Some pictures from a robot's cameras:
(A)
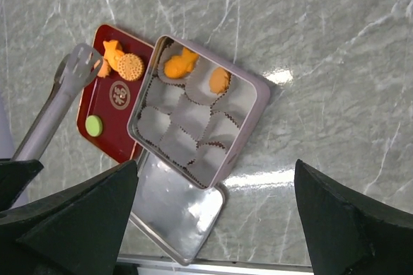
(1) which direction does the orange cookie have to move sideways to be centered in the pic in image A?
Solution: right
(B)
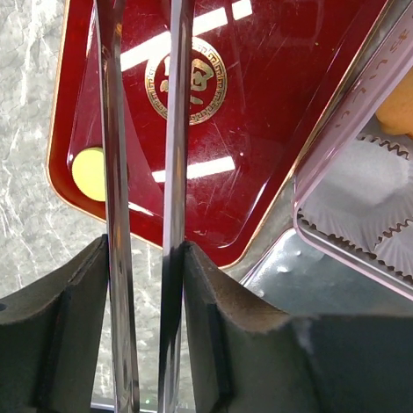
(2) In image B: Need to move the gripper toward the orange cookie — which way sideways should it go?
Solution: right
